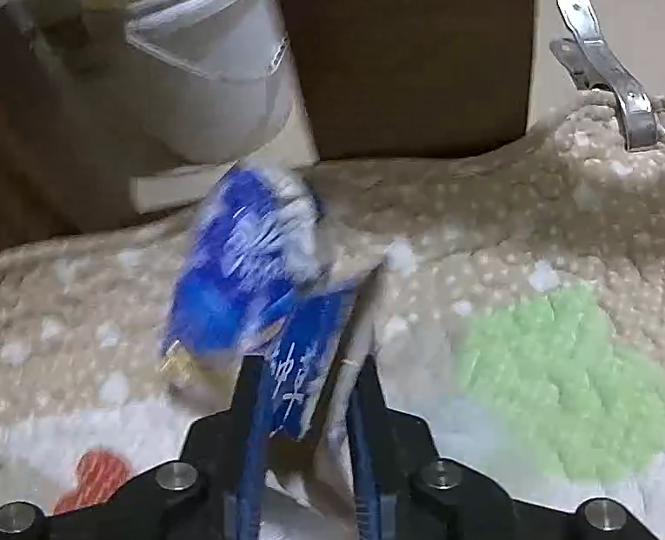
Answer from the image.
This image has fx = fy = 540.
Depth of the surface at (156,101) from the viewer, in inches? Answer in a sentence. The surface at (156,101) has a depth from the camera of 28.0 in.
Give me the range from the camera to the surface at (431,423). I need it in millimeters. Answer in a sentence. From the viewpoint of this photo, the surface at (431,423) is 195 mm away.
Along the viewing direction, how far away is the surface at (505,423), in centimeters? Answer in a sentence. The surface at (505,423) lies at roughly 18.9 cm from the camera.
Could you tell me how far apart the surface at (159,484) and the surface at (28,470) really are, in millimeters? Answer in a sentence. A straight line from the surface at (159,484) to the surface at (28,470) would be 178 mm long.
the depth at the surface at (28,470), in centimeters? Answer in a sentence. The surface at (28,470) appears at a camera distance of 20.4 cm.
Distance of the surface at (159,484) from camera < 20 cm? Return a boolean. True
